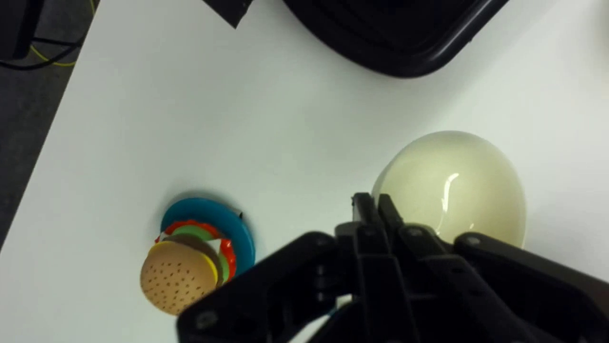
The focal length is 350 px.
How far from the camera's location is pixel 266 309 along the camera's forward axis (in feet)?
0.306

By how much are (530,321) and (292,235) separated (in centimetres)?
23.1

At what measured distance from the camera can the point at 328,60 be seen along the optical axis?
0.840 feet

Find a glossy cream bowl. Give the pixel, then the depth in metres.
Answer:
(471,190), 0.187 metres

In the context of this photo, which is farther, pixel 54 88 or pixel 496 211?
pixel 54 88

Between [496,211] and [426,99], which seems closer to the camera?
[496,211]

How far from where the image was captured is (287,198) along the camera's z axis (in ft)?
1.004

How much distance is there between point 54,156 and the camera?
0.347 m

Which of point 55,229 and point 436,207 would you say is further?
point 55,229

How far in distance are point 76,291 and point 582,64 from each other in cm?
53.2

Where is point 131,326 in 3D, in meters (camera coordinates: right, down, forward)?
(-0.209, 0.184, 0.417)

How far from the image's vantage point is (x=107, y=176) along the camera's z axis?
0.341 meters

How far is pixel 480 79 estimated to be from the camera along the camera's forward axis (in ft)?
0.782

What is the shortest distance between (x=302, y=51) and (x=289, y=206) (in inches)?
5.12

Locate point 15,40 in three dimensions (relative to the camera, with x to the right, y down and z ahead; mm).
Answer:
(-248, -112, 298)

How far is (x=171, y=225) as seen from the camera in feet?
1.047

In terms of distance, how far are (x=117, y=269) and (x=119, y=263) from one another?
0.034 feet

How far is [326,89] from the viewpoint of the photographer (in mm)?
264
